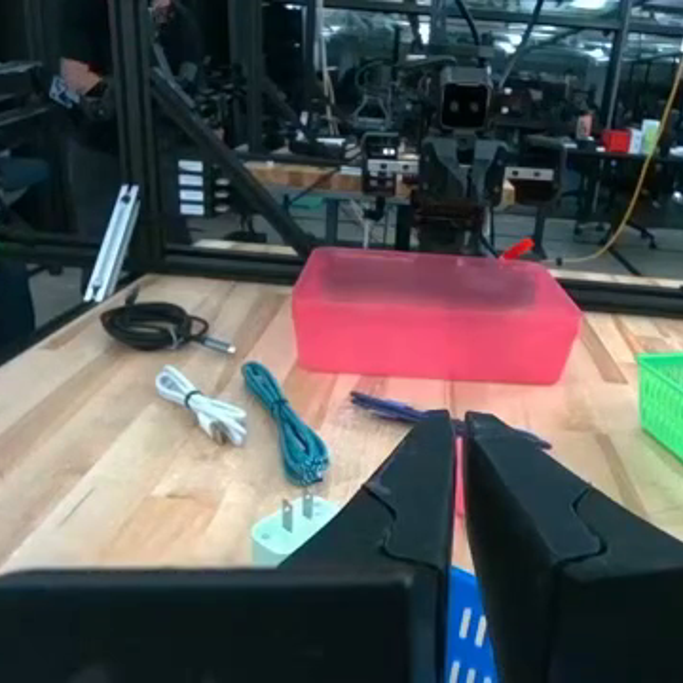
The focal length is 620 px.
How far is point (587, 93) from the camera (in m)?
4.064
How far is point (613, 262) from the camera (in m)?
3.730
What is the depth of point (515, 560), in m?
0.074
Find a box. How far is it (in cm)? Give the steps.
Location: (433, 315)
Edge pixels: (292, 307), (578, 326)
Size in the image = √((578 − 292)² + (326 − 307)²) = 287 px
Real size ≈ 24.6 cm
Distance = focal length × real size / size in the image = 620 × 24.6 / 287 = 53.1 cm
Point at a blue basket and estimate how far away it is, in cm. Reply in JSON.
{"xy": [471, 655], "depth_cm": 24.2}
